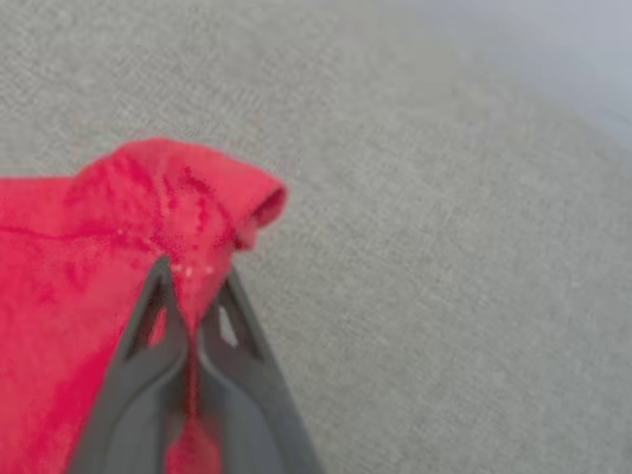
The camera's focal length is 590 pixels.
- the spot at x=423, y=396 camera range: 25.3cm.
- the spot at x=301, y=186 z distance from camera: 26.1cm.
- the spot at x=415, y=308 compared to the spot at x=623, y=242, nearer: The spot at x=415, y=308.
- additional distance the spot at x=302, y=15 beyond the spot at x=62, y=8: 5.4cm.
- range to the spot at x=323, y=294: 24.9cm.
